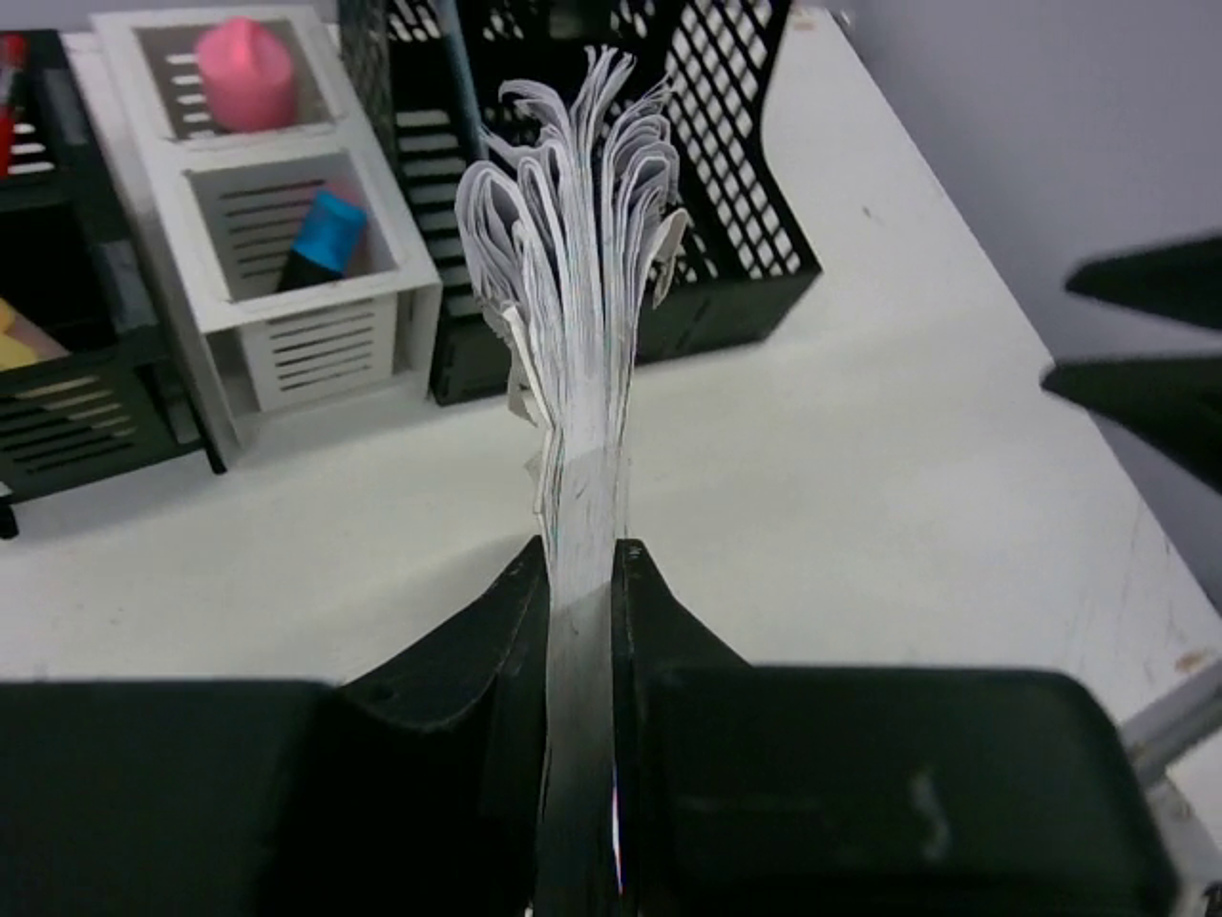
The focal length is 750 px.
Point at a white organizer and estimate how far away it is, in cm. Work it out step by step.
Position in the image: (231, 191)
Endpoints: (162, 232), (390, 172)
Size in the image = sqrt((390 - 162)^2 + (232 - 172)^2) = 236 px
Physical size: about 10.6 cm
Distance from the camera = focal length * physical size / size in the image = 750 * 10.6 / 236 = 33.7 cm
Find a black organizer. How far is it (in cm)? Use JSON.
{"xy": [715, 113], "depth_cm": 54.9}
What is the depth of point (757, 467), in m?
0.517
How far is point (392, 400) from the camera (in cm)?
46.0
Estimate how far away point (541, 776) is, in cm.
11.1
